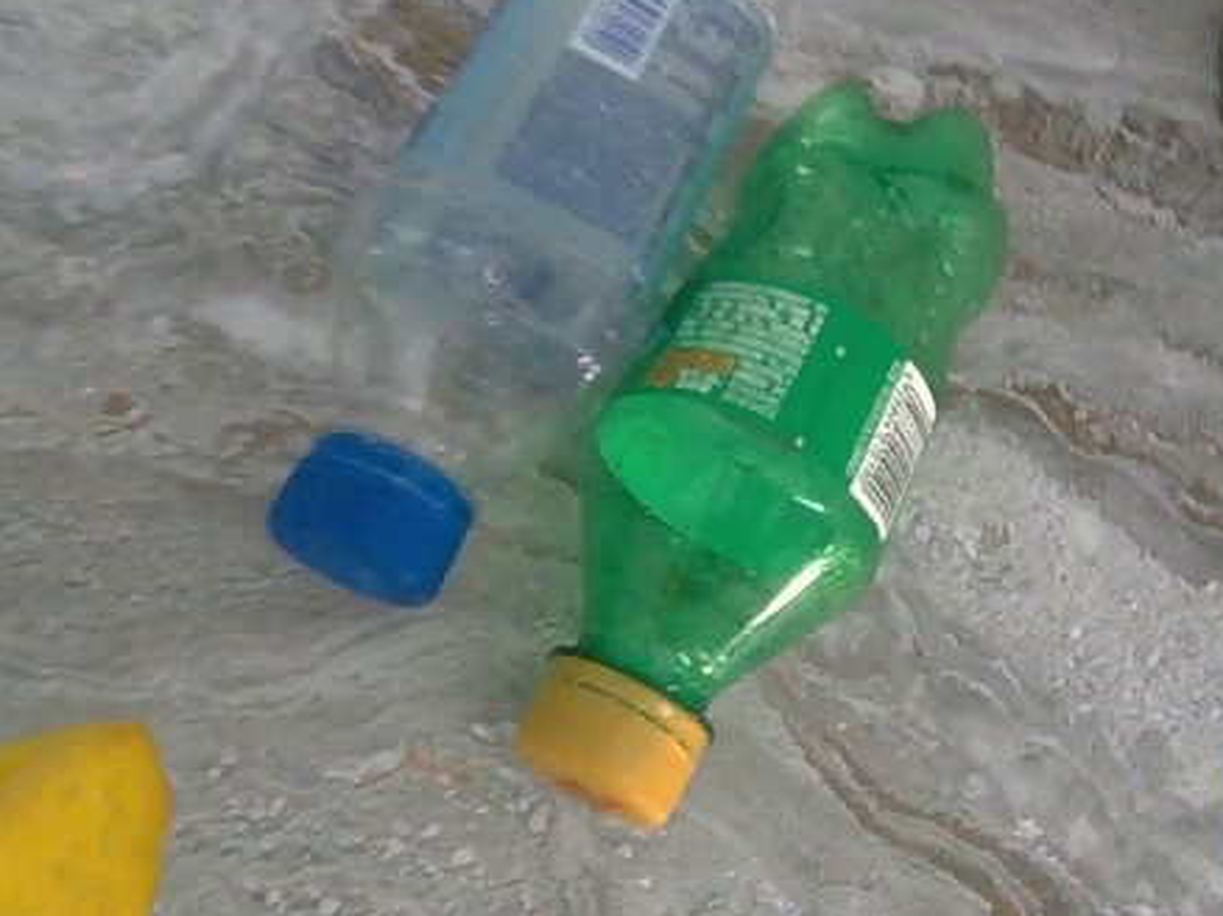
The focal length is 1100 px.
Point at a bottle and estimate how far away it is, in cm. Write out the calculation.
Position in the image: (758, 448)
Edge pixels: (618, 391), (894, 506)
Size in the image = √((894 - 618)² + (506 - 391)²) = 299 px
Real size ≈ 5.4 cm
Depth = focal length × real size / size in the image = 1100 × 5.4 / 299 = 19.9 cm
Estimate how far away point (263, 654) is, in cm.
20.6
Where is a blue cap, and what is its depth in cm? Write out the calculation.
Position in the image: (367, 512)
Edge pixels: (288, 475), (452, 557)
Size in the image = √((452 - 288)² + (557 - 475)²) = 183 px
Real size ≈ 3.0 cm
Depth = focal length × real size / size in the image = 1100 × 3.0 / 183 = 18.0 cm
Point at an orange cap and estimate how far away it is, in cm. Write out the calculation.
Position in the image: (601, 735)
Edge pixels: (534, 703), (689, 781)
Size in the image = √((689 - 534)² + (781 - 703)²) = 174 px
Real size ≈ 2.9 cm
Depth = focal length × real size / size in the image = 1100 × 2.9 / 174 = 18.3 cm
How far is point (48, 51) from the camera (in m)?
0.238
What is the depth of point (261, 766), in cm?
19.8
